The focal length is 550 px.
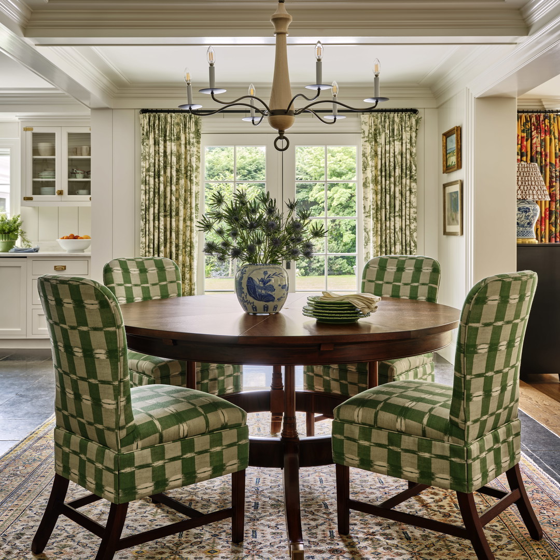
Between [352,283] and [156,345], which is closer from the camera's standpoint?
[156,345]

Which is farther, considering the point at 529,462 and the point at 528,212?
the point at 528,212

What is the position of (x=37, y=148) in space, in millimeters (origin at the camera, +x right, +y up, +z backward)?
(-2643, 1436, -5941)

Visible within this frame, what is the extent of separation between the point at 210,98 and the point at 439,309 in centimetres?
389

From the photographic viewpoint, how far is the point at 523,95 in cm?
557

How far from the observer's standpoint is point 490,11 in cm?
350

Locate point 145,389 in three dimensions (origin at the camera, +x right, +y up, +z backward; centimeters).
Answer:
(-51, -42, -207)

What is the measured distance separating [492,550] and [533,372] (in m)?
2.83

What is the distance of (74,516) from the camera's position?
185cm

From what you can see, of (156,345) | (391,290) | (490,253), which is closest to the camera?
(156,345)

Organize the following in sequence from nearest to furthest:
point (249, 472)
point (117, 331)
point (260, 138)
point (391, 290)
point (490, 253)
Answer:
point (117, 331) < point (249, 472) < point (391, 290) < point (490, 253) < point (260, 138)

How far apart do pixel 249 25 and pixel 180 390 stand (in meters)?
2.55

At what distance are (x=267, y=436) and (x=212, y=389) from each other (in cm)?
49

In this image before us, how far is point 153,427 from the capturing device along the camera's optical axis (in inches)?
67.6

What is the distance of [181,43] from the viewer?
370cm

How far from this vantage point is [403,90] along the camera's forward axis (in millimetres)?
5410

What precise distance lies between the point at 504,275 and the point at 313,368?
1.50 m

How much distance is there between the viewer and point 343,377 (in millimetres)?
2869

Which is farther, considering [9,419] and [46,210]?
[46,210]

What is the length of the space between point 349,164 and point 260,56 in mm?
1575

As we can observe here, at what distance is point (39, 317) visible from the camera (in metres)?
5.69

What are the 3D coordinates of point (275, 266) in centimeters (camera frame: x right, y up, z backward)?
(-2, 6, -225)

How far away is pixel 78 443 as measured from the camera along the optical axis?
5.81 feet
